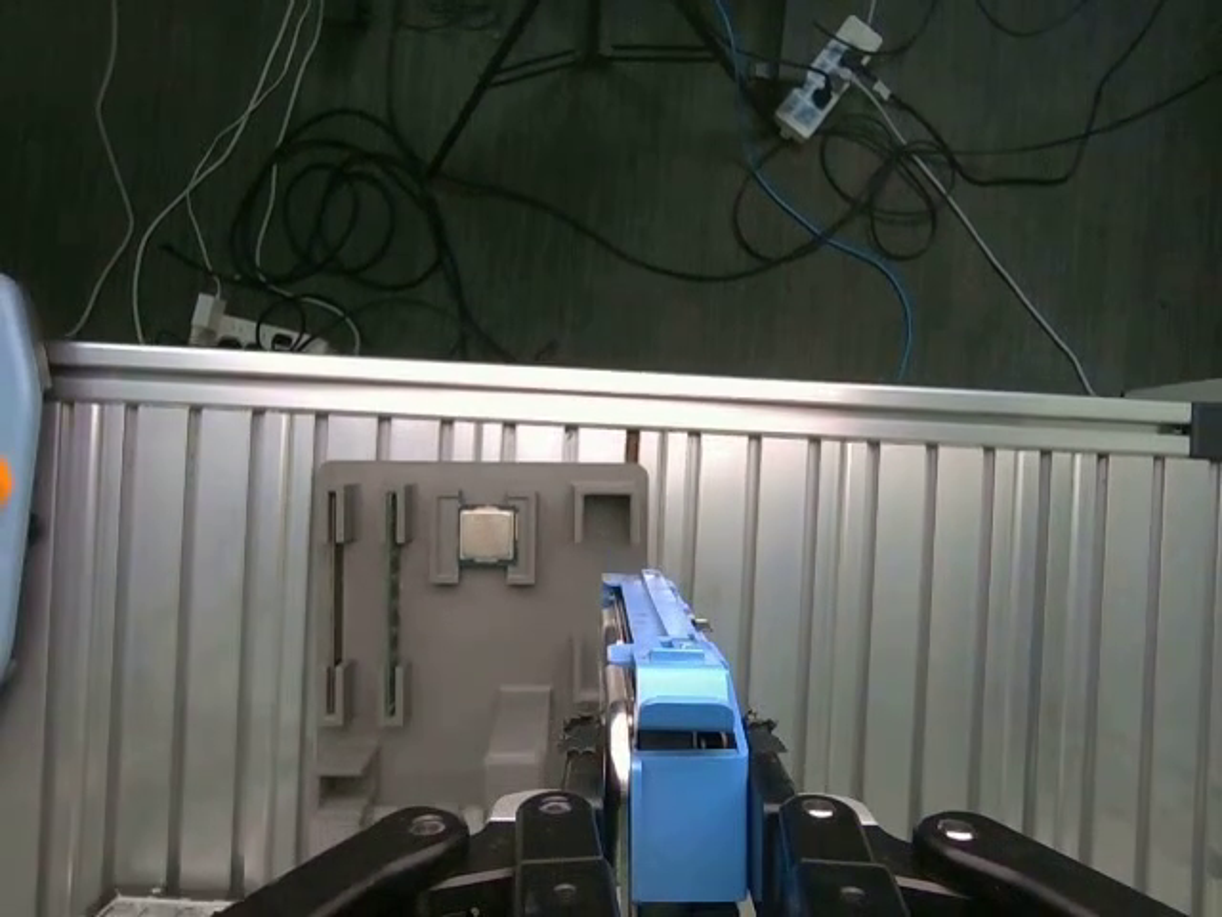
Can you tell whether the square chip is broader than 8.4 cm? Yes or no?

no

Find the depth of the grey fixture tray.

The grey fixture tray sits about 47.3 cm away.

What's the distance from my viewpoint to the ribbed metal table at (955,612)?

The camera is 49.6 cm from the ribbed metal table.

